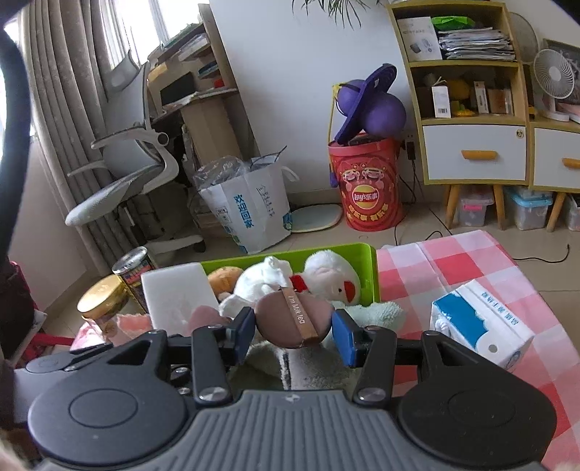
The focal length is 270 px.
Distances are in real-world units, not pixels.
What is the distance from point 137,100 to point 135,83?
0.416 feet

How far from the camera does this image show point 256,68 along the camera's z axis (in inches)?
40.84

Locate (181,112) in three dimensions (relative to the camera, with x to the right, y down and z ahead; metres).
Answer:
(-0.487, -0.610, 0.999)

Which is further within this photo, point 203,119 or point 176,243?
point 176,243

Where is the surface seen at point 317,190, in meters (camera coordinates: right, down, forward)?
(0.123, -0.296, 1.294)

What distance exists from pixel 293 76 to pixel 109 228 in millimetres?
1297

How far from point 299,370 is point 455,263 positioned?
0.900ft

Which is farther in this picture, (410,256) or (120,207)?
(120,207)

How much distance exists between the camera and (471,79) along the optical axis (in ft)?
2.110

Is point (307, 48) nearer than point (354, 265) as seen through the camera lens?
No

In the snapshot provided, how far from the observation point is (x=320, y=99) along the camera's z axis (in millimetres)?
1024

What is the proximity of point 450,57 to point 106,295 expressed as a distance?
942mm

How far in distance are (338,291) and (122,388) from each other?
0.620ft

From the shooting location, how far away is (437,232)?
861mm

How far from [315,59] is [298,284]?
1080 millimetres

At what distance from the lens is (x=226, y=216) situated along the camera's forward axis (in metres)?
1.086

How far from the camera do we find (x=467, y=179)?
71.5 centimetres

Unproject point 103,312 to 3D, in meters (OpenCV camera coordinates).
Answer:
(-0.235, 0.076, 0.271)

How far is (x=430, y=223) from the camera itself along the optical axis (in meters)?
0.919

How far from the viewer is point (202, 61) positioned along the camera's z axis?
116.7 centimetres

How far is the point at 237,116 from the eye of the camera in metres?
1.293

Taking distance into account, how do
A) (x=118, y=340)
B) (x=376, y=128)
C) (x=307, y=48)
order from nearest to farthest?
(x=118, y=340) < (x=376, y=128) < (x=307, y=48)

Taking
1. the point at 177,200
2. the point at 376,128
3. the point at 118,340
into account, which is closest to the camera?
the point at 118,340
